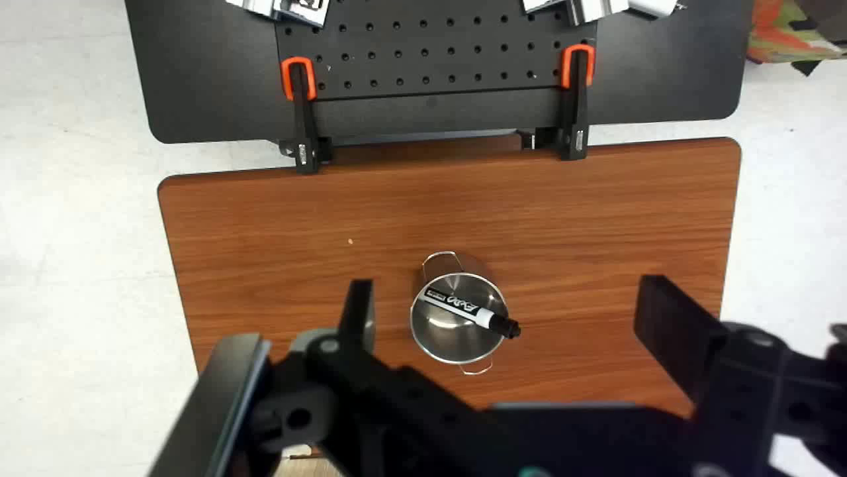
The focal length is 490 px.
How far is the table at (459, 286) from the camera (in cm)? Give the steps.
True size ≈ 59.9 cm
Opposite edges: (182, 301), (725, 273)
Size in the image = √((725 − 182)² + (301 − 273)²) = 544 px
Depth = focal length × true size ÷ size in the image = 490 × 59.9 ÷ 544 = 54.0 cm
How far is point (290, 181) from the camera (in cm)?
50.1
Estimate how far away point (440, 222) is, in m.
0.51
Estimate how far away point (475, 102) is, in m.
0.49
